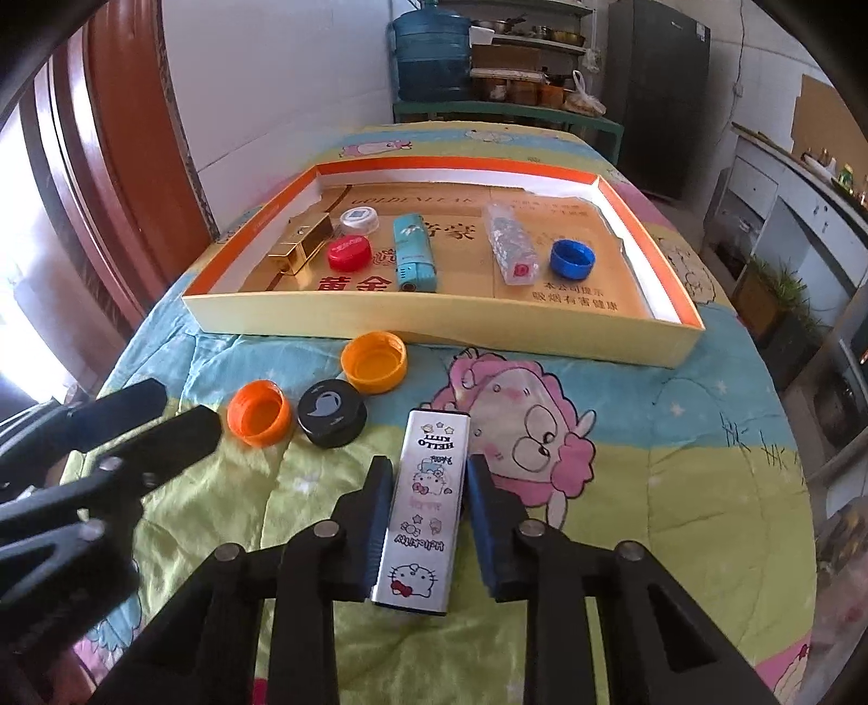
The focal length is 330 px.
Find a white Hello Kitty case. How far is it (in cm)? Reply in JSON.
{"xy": [428, 505], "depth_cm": 11.1}
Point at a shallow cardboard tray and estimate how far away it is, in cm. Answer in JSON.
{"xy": [412, 323], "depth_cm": 15.5}
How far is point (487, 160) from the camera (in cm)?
27.1
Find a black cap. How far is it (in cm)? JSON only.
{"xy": [331, 414], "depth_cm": 13.3}
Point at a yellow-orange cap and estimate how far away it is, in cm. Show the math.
Position in the image: (374, 362)
Endpoints: (343, 373), (407, 353)
Span in the image = √((407 - 343)² + (373 - 353)²) = 67 px
Real span ≈ 3.1 cm
Depth = focal length · real span / span in the image = 330 · 3.1 / 67 = 15.3 cm
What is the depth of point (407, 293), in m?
0.141
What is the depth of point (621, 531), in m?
0.107
